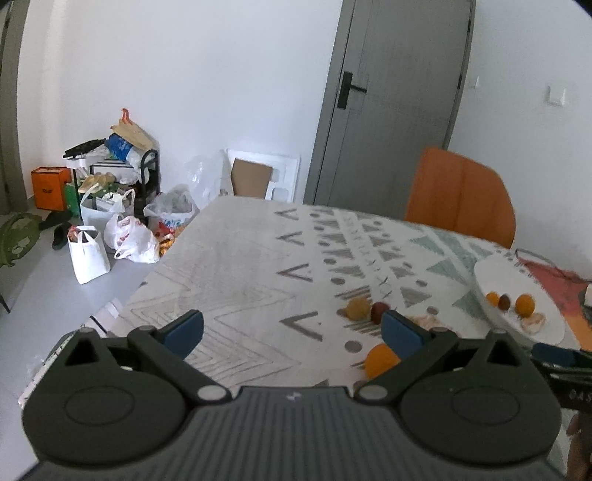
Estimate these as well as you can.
Measured from the camera, the plate at (492, 274) is 0.39 meters away.
Along the camera's viewing axis, the loose fruits at (357, 308) is 0.29 meters out.
Between the cluttered rack at (128, 164) and the plate at (492, 274), the distance is 1.82 meters.
The distance between the lens and the grey door at (392, 104) is 1.48 meters.
From the viewpoint of this photo, pixel (184, 83) is 1.40 meters away.
